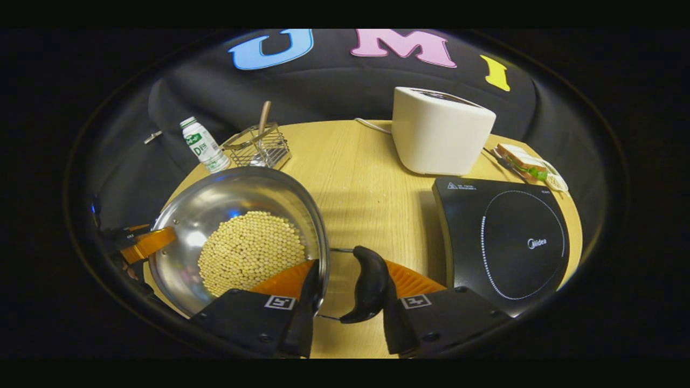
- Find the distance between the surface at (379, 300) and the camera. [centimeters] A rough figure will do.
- 9 cm
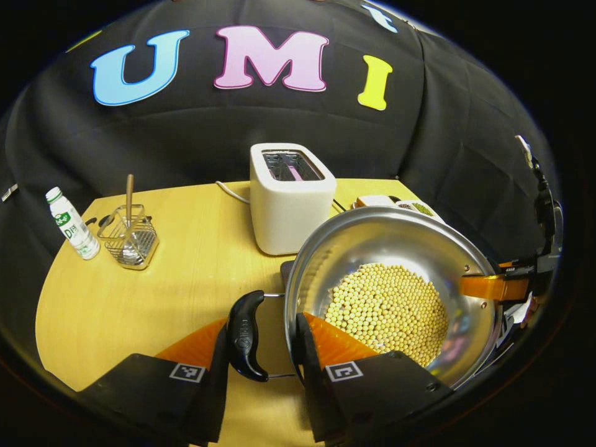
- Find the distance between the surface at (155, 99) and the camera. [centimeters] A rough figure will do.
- 37 cm
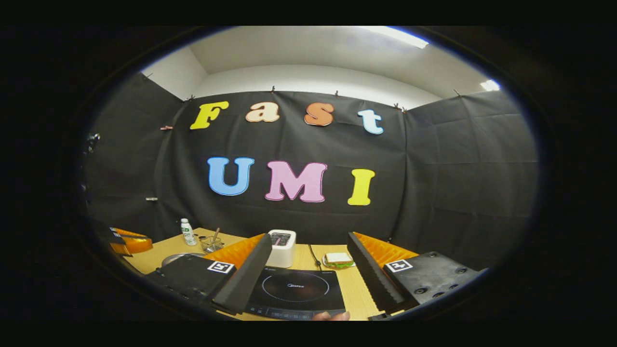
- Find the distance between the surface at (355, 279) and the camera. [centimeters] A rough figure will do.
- 43 cm
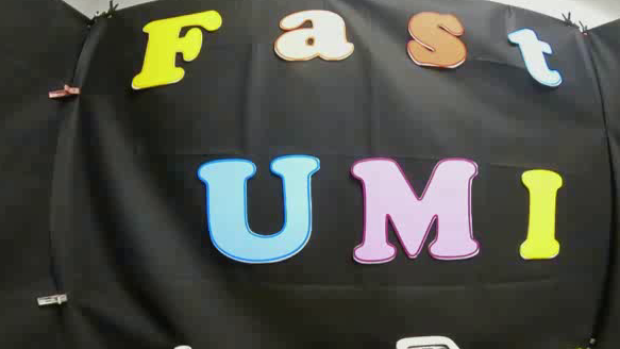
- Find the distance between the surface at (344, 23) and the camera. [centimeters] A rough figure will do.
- 100 cm
